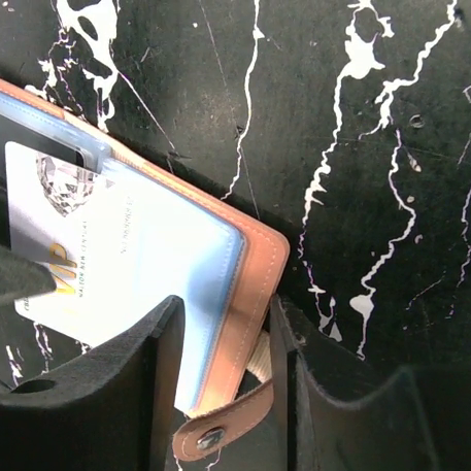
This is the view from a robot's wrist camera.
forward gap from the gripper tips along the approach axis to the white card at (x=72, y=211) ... 3.5 centimeters.
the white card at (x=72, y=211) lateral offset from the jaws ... Left: 5.6 centimeters.
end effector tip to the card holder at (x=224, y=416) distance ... 3.6 centimeters.
